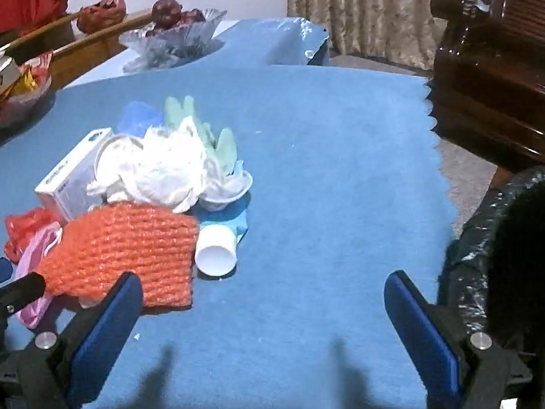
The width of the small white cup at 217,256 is 3 centimeters.
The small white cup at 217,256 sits 20 centimeters from the camera.
